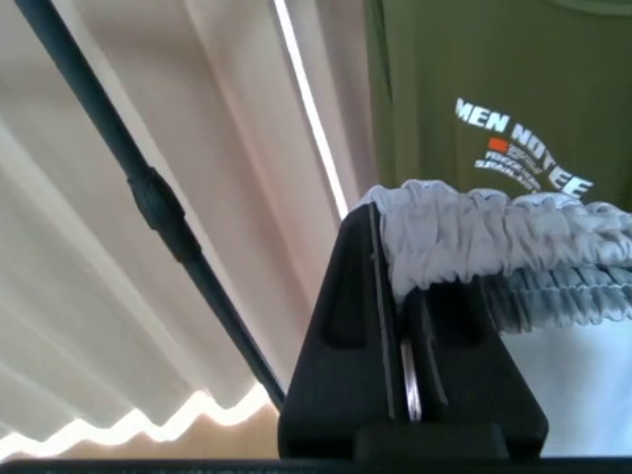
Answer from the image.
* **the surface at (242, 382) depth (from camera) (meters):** 1.010
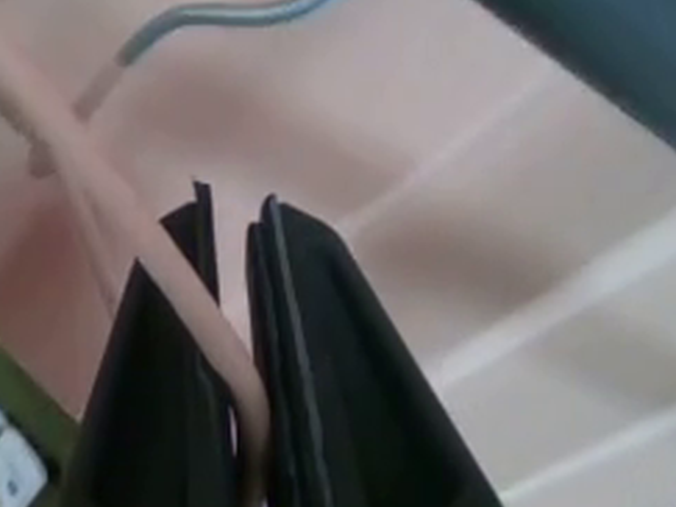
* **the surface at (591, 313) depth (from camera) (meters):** 0.652
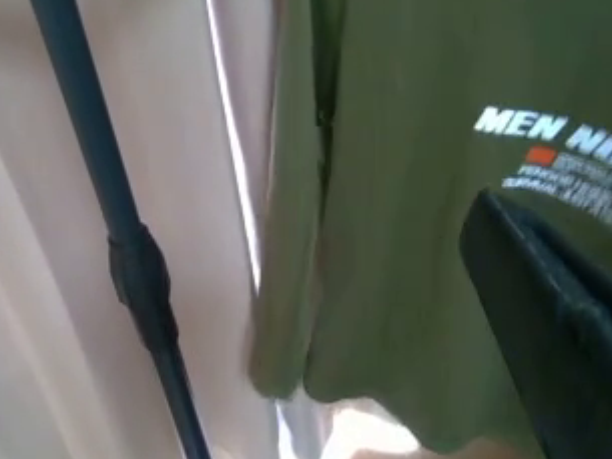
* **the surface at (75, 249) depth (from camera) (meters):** 0.587
